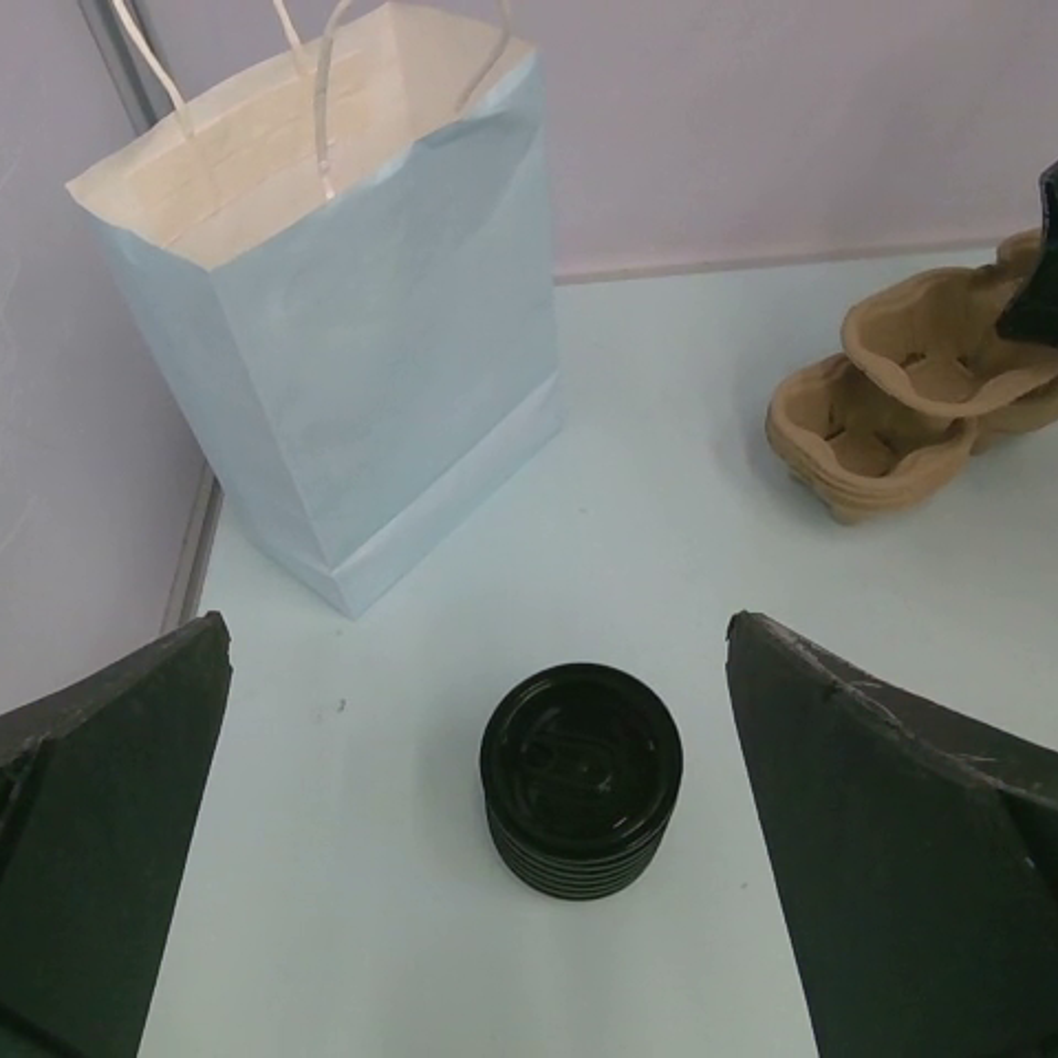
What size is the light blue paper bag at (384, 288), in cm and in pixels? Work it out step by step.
Real size ≈ 28.0 cm
Edges: (271, 61), (488, 494)
Size in the image = √((488 - 271)² + (494 - 61)²) = 484 px
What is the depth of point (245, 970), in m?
0.423
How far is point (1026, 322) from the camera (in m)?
0.464
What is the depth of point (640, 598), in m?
0.529
